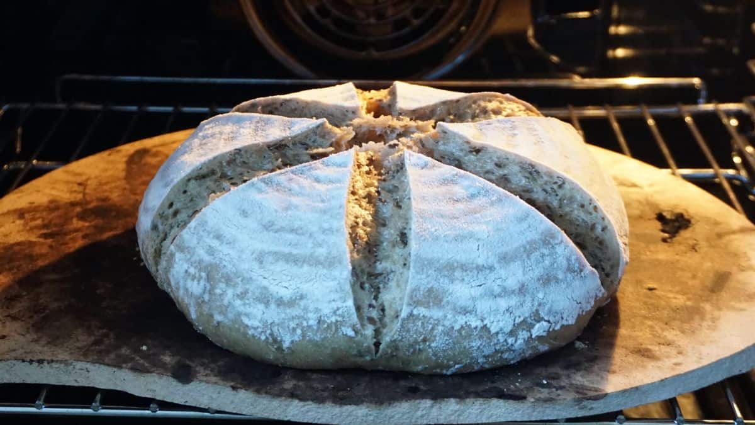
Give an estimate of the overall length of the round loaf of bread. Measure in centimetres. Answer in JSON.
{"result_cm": 25}
